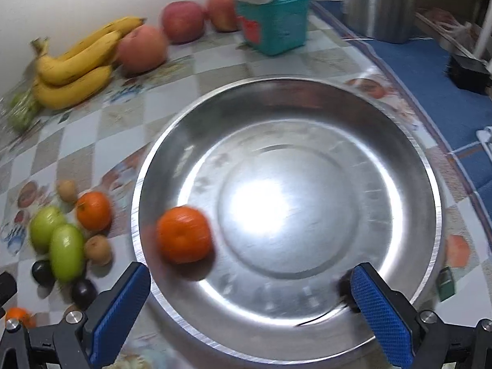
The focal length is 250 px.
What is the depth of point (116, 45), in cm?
28.4
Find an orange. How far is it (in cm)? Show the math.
Location: (184, 234)
Opposite edges: (178, 206), (187, 264)
Apparent size = sqrt((187 - 178)^2 + (264 - 206)^2) = 59 px
Actual size ≈ 4.0 cm
Distance = focal length * actual size / apparent size = 250 * 4.0 / 59 = 16.9 cm
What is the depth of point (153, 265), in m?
0.156
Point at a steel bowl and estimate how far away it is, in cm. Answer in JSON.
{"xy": [392, 143], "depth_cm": 18.4}
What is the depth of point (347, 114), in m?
0.207
